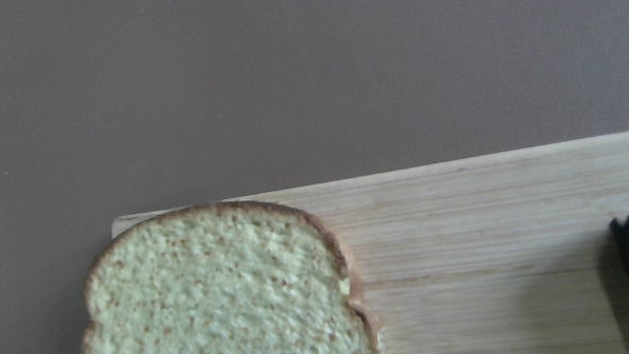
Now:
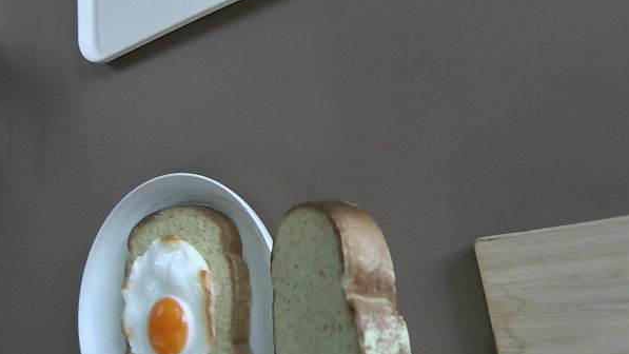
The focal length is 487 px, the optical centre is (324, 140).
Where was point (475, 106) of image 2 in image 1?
[152, 51]
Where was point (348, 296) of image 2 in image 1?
moved
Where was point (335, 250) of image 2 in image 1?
moved
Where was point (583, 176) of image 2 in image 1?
[252, 139]
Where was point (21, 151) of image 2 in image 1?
out of view
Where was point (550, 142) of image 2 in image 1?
[224, 97]
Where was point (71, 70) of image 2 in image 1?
out of view
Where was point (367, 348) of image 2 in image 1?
moved
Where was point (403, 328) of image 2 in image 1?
moved
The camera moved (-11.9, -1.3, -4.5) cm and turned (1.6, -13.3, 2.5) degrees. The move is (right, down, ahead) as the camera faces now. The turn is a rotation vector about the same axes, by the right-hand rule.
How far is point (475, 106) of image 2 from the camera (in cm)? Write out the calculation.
In image 1: (152, 51)
Lens distortion: small
Corrected for the turn = (152, 51) rotated by (-1.6, 13.3, -2.5) degrees = (269, 74)
Shift in x = 269 - 475 = -206 px
Pixels from centre = 269 - 324 = -55 px
Depth = (focal length * move right - pixels from centre * move ahead) / shift = (487 * (-11.9) - (-55) * (-4.5)) / (-206) = (-5795.3 - 247.5) / (-206) = -6042.8 / (-206) = 29.3 cm
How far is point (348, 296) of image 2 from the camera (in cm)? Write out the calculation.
In image 1: it moved, so can't triangulate
Depth: about 13.7 cm
